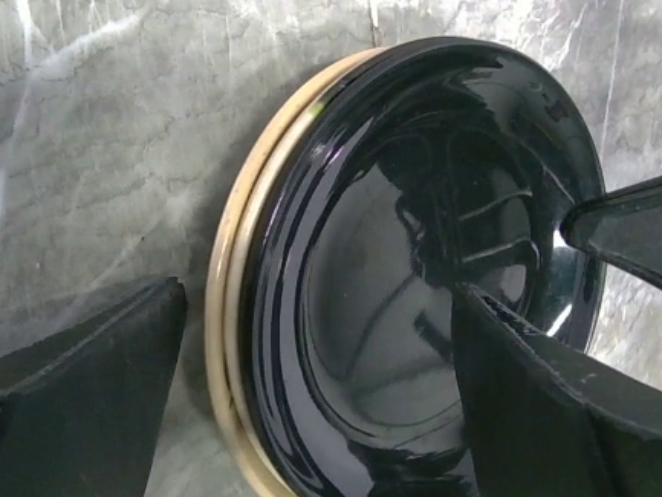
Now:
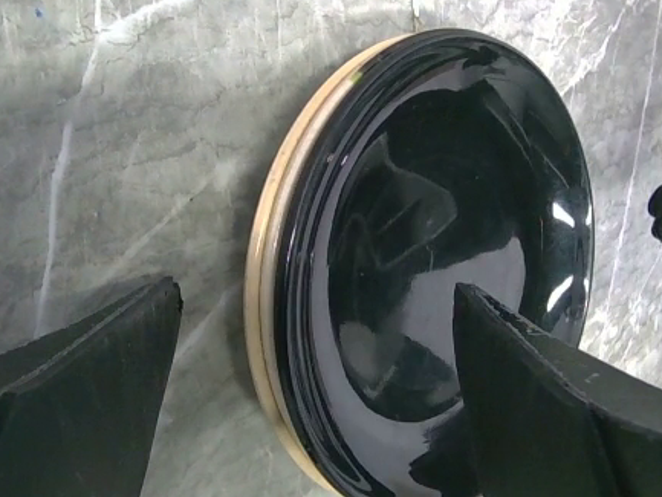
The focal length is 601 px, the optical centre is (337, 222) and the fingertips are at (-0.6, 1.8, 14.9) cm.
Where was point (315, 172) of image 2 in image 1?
[284, 199]
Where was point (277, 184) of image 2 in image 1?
[239, 213]
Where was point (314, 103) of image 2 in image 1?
[274, 127]
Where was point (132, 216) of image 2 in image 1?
[78, 262]
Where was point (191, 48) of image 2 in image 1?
[135, 78]
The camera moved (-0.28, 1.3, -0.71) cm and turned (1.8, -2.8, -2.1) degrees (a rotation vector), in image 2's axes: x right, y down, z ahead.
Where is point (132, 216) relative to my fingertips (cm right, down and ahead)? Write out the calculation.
Match in image 1: (78, 262)
Lens distortion: small
With the camera's turn undone = (78, 262) rotated by (-1.8, 2.8, 2.1) degrees = (110, 271)
Disparity in y = 271 − 216 = 55 px
Pixels from centre = 271 − 222 = 49 px
Depth = (focal length × move down − pixels from centre × move ahead) / disparity = (601 × 1.3 − 49 × (-0.71)) / 55 = (781.3 − (-34.79)) / 55 = 816.09 / 55 = 14.8 cm
Right of the camera = (x − centre x) × depth / focal length = (132 − 337) × 14.8 / 601 = -5.0 cm
Down from the camera = (y − centre y) × depth / focal length = (216 − 222) × 14.8 / 601 = -0.1 cm
From the fingertips = (right, down, depth) − fingertips = (-5.0, -0.1, 14.8) − (-0.6, 1.8, 14.9) = (-4.4, -1.9, -0.1) cm
Is that point where the fingertips would close? maybe
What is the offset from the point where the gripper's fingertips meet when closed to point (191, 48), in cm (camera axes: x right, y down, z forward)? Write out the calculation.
Match in image 1: (135, 78)
Lens distortion: small
With the camera's turn undone = (135, 78) rotated by (-1.8, 2.8, 2.1) degrees = (173, 93)
Disparity in y = 93 − 48 = 45 px
Pixels from centre = 93 − 222 = -129 px
Depth = (focal length × move down − pixels from centre × move ahead) / disparity = (601 × 1.3 − (-129) × (-0.71)) / 45 = (781.3 − 91.59) / 45 = 689.71 / 45 = 15.3 cm
Right of the camera = (x − centre x) × depth / focal length = (191 − 337) × 15.3 / 601 = -3.7 cm
Down from the camera = (y − centre y) × depth / focal length = (48 − 222) × 15.3 / 601 = -4.4 cm
From the fingertips = (right, down, depth) − fingertips = (-3.7, -4.4, 15.3) − (-0.6, 1.8, 14.9) = (-3.1, -6.2, 0.4) cm
Is that point where the fingertips would close? no
